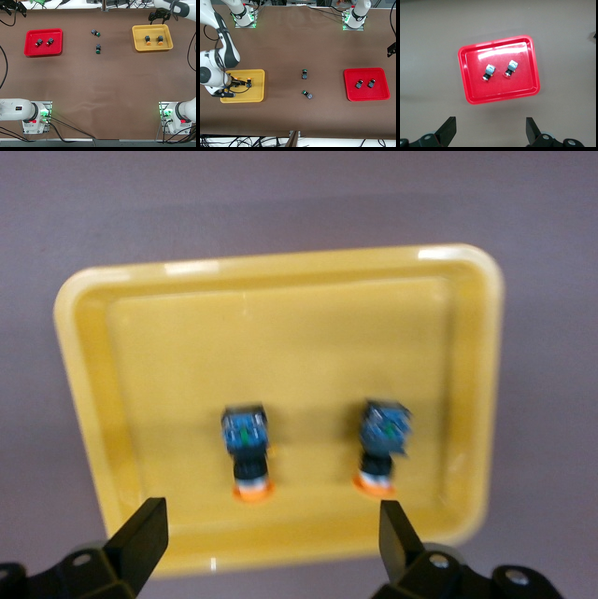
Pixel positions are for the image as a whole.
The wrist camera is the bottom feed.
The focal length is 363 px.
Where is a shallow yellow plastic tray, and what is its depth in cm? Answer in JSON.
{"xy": [282, 404], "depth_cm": 32.3}
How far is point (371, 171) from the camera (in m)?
0.279
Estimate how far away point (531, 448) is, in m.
0.351
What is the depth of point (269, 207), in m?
0.280
